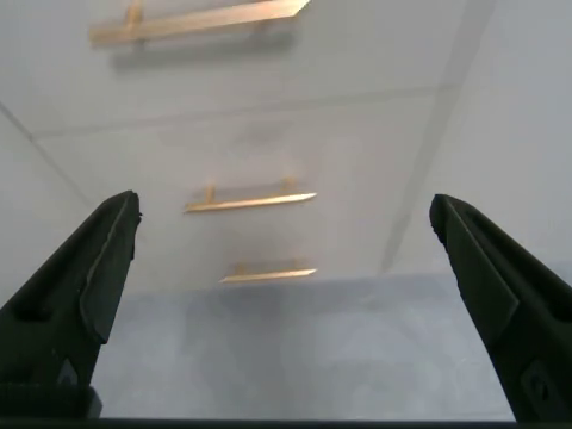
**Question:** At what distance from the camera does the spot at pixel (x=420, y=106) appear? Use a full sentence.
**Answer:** In this image, the depth of the spot at pixel (x=420, y=106) is roughly 0.409 metres.

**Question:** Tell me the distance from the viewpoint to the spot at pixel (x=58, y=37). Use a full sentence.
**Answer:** The z-distance from the camera to the spot at pixel (x=58, y=37) is 0.296 metres.

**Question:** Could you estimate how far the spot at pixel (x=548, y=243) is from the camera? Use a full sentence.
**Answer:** As far as I can tell, the spot at pixel (x=548, y=243) is 0.728 metres from the camera.

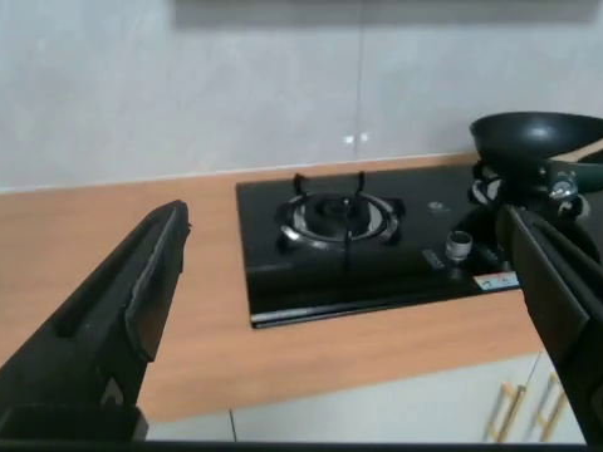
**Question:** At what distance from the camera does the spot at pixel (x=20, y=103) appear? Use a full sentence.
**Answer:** In this image, the depth of the spot at pixel (x=20, y=103) is roughly 0.786 metres.

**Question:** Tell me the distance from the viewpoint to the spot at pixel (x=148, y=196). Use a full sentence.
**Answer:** The z-distance from the camera to the spot at pixel (x=148, y=196) is 0.812 metres.

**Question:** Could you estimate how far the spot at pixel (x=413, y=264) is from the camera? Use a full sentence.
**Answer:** As far as I can tell, the spot at pixel (x=413, y=264) is 0.631 metres from the camera.

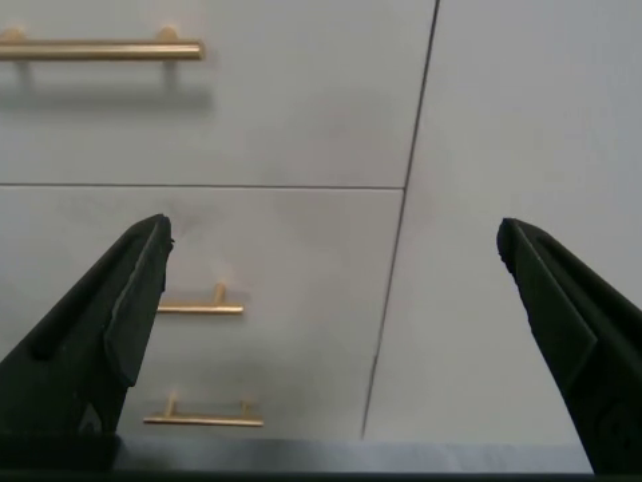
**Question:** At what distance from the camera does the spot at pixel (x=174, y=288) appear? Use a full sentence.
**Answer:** In this image, the depth of the spot at pixel (x=174, y=288) is roughly 0.419 metres.

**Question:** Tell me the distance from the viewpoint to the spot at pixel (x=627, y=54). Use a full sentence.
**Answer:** The z-distance from the camera to the spot at pixel (x=627, y=54) is 0.277 metres.

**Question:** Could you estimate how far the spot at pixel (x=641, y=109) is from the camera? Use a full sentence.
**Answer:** As far as I can tell, the spot at pixel (x=641, y=109) is 0.305 metres from the camera.

